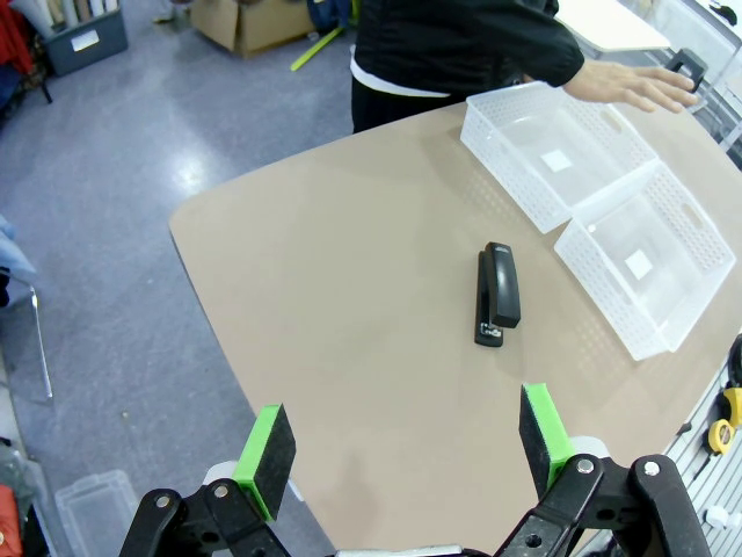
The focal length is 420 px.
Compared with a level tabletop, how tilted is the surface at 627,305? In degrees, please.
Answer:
81
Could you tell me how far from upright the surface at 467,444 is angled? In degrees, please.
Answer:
90
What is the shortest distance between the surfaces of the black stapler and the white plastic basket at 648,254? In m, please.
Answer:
0.084
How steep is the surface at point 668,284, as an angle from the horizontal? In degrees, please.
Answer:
1
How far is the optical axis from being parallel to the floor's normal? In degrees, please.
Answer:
28
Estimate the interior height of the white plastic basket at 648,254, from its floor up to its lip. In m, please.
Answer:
0.072
